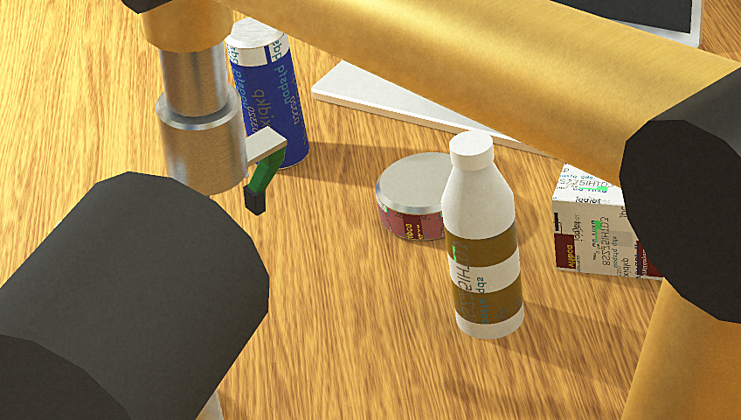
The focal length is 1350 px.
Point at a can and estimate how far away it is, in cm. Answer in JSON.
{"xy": [267, 85], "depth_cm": 116.0}
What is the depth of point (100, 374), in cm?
43.6
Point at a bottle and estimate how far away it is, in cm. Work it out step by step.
Location: (481, 241)
Edge pixels: (445, 238), (516, 231)
Size in the image = √((516 − 445)² + (238 − 231)²) = 71 px
Physical size ≈ 5.1 cm
Depth = focal length × physical size ÷ size in the image = 1350 × 5.1 ÷ 71 = 97.0 cm
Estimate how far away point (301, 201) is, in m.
1.175
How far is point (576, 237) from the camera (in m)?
1.028
